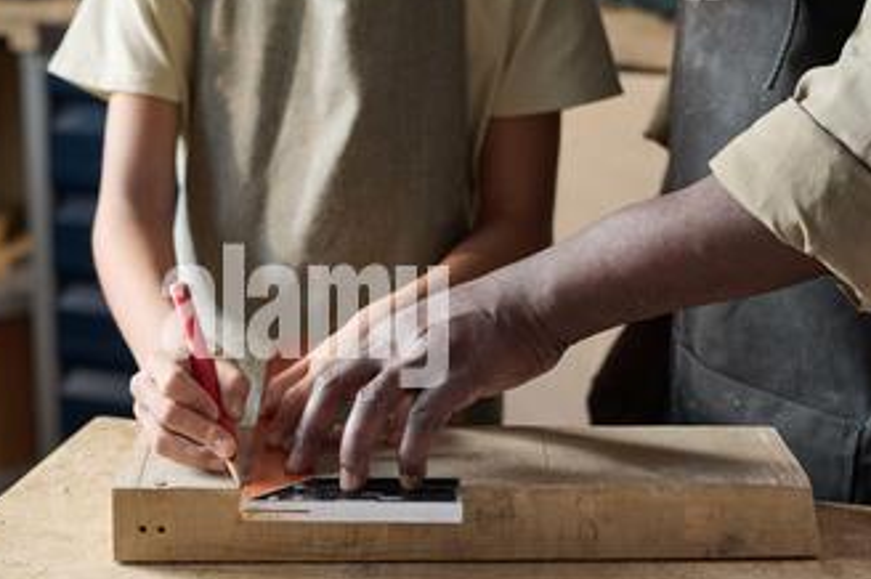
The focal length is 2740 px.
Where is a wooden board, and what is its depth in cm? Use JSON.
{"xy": [513, 503], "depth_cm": 173.0}
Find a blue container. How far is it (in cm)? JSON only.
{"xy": [78, 147], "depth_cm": 293.1}
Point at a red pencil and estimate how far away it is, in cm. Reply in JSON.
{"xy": [203, 362], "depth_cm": 179.8}
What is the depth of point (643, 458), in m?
1.784
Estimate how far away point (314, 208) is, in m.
2.051
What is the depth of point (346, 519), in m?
1.724
